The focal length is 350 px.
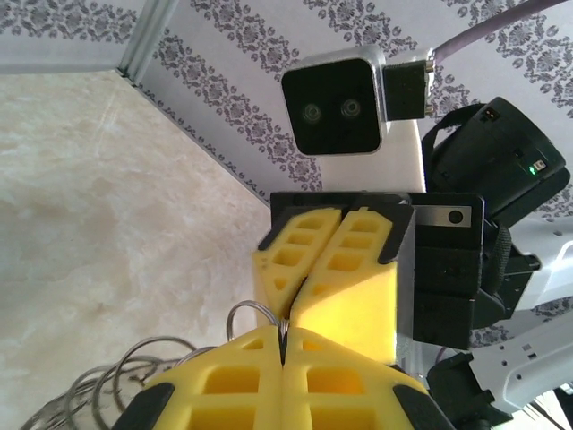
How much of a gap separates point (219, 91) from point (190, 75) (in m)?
0.07

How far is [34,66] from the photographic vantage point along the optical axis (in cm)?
55.4

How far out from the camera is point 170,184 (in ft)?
1.80

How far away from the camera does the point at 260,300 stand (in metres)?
0.12

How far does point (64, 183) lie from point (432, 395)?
0.53 meters

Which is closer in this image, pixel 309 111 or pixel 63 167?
pixel 309 111

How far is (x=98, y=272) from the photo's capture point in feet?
1.23

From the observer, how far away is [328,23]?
0.61 meters

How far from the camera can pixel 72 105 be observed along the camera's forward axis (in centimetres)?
53.0

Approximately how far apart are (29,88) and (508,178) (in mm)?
597

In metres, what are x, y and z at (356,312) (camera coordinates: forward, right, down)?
(0.107, 0.023, 0.029)

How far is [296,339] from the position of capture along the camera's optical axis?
0.08m

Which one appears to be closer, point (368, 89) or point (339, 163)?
point (368, 89)

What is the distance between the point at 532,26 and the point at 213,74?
549 millimetres

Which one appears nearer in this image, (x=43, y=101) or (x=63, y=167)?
(x=63, y=167)

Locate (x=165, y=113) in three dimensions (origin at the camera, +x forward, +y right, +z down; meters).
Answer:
(0.774, -0.254, -0.231)

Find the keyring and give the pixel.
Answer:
[115, 388]

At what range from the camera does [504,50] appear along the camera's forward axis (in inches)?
21.67
